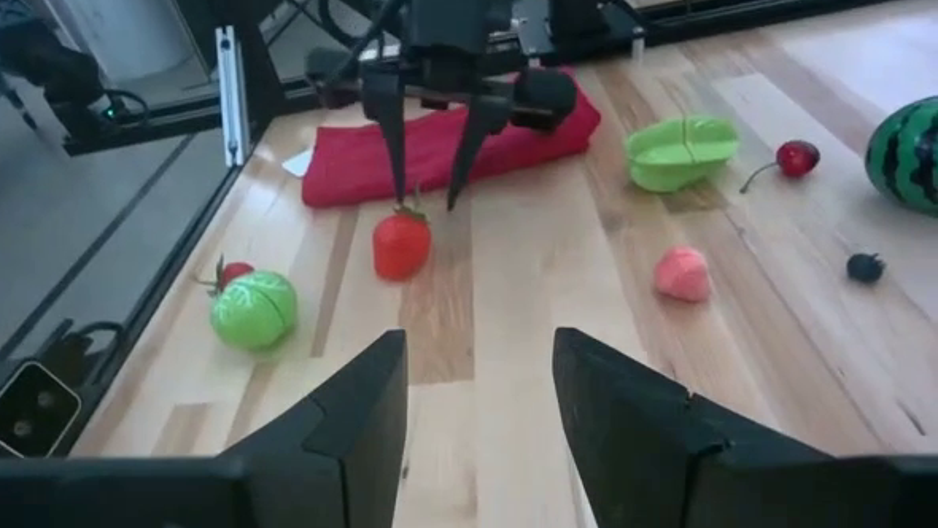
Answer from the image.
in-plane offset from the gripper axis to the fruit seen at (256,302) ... left 11.3 cm / down 7.2 cm
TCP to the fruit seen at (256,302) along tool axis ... 17.3 cm
